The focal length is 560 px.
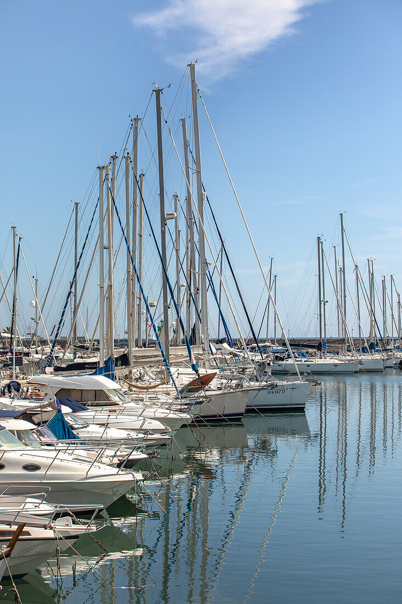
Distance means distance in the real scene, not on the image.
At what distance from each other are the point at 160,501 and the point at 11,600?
20.5 ft

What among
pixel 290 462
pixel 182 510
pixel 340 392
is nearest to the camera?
pixel 182 510

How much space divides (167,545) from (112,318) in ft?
59.3

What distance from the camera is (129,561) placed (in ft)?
37.2

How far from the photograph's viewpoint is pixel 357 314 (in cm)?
7994

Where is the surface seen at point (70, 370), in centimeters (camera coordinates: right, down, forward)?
(-724, 382, 3111)

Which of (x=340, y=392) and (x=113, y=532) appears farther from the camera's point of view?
(x=340, y=392)

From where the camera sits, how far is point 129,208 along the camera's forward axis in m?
35.0

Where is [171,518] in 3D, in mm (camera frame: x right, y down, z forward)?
(-739, 5388, 14008)

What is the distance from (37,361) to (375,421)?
993 inches

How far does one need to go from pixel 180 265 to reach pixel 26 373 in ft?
44.5

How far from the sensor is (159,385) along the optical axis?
2791cm

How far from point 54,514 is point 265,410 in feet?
77.0

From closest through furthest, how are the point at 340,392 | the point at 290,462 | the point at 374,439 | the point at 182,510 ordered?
the point at 182,510, the point at 290,462, the point at 374,439, the point at 340,392

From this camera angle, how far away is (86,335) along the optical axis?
64.4m

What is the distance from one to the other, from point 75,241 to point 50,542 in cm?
3727

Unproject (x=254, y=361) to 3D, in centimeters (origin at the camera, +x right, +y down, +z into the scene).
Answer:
(352, 386, 3672)

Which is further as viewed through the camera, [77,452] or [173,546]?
[77,452]

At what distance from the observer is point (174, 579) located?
1051cm

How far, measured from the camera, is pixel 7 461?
42.7 feet

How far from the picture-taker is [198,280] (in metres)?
33.3

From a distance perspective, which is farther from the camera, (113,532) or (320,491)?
(320,491)

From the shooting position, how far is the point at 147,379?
1243 inches
